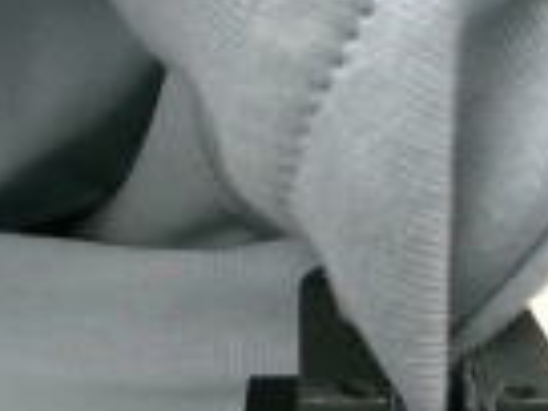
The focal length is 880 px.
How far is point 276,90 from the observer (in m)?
0.081

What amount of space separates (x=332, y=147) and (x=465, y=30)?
0.015m

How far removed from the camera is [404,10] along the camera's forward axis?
74 millimetres

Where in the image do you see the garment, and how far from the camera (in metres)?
[360,78], 0.077 metres

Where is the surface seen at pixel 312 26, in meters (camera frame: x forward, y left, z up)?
(0.078, -0.003, 0.015)

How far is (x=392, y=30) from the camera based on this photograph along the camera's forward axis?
0.075 meters

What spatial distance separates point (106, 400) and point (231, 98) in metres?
0.073

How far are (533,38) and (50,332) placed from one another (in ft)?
0.287

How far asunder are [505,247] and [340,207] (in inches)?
0.68

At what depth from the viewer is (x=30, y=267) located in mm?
133

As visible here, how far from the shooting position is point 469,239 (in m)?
0.086

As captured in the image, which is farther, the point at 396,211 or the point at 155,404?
the point at 155,404

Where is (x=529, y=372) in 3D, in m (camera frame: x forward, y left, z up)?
(0.081, -0.024, -0.016)

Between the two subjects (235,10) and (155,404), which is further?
(155,404)

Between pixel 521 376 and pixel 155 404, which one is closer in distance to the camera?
pixel 521 376

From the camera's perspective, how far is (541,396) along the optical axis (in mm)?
76

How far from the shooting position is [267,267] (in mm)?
109

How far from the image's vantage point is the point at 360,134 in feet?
0.257
